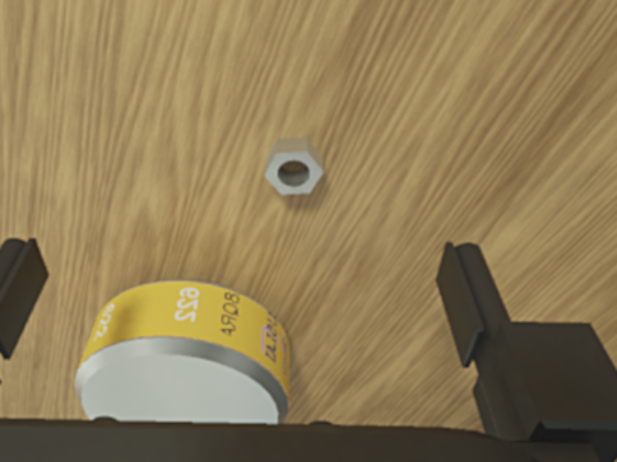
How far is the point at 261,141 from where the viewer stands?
0.167 meters

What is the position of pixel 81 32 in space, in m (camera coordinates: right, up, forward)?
(-0.064, 0.056, 0.141)

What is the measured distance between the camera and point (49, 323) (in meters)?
0.229

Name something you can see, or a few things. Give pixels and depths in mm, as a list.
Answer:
- can (185, 356): 185 mm
- nut (293, 177): 172 mm

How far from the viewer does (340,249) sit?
0.200 metres

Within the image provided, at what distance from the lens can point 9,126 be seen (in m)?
0.161

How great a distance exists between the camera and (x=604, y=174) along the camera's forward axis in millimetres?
178

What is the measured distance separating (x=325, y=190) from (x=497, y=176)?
5.6 centimetres

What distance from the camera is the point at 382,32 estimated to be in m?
0.144

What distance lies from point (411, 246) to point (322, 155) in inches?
2.08

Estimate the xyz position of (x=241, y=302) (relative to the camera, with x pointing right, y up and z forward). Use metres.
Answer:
(-0.026, -0.027, 0.207)

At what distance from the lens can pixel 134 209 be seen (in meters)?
0.185

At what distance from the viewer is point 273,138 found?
16.6 cm

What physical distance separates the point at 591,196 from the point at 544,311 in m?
0.059
